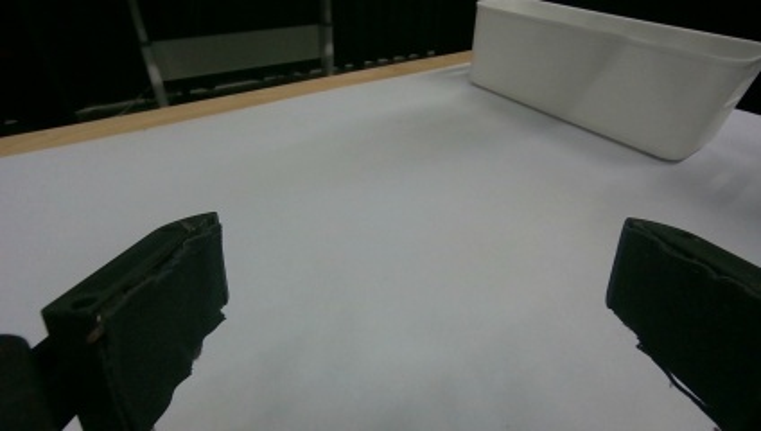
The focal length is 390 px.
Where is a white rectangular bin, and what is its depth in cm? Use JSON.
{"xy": [618, 76], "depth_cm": 36.0}
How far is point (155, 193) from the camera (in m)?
0.289
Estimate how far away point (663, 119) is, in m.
0.345
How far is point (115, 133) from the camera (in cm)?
39.8
